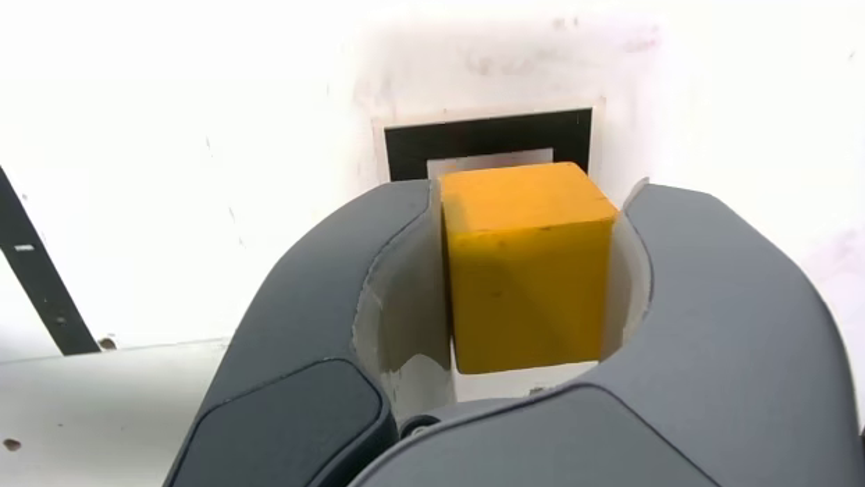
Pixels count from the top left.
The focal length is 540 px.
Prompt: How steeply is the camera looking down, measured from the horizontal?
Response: ~59°

